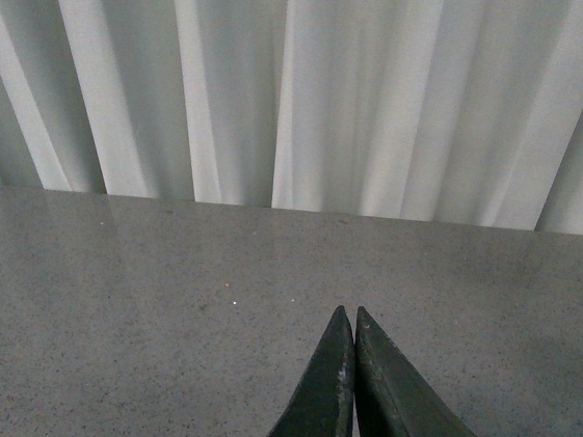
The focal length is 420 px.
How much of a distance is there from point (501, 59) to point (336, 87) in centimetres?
21.8

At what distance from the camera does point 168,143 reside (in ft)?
2.201

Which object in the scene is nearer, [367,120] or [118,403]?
[118,403]

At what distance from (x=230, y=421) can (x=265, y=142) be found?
42.2cm

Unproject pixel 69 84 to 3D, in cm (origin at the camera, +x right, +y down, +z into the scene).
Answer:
(-33.4, -20.1, 63.9)

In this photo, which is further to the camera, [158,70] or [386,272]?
[158,70]

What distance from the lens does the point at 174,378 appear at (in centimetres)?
39.4

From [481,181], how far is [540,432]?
15.26 inches

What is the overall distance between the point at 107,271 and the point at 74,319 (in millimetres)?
90

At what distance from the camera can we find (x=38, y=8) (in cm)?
58.3

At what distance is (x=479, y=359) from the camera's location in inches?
16.24

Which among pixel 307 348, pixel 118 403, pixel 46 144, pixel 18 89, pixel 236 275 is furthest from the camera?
pixel 46 144

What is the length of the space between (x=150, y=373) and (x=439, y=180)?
469 mm

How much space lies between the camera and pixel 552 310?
0.477 meters

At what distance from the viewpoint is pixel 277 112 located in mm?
609

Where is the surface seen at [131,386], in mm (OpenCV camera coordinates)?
(-150, 158, 386)

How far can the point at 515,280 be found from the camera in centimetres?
52.8

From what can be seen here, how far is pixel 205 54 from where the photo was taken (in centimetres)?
54.5

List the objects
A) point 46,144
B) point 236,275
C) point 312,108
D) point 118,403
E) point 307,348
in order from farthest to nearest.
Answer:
point 46,144 → point 312,108 → point 236,275 → point 307,348 → point 118,403

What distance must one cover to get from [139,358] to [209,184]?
1.069 ft

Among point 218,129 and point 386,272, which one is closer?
point 386,272

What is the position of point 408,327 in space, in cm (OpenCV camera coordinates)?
(13.1, 12.2, 45.3)

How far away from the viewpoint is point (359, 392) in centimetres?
8.1
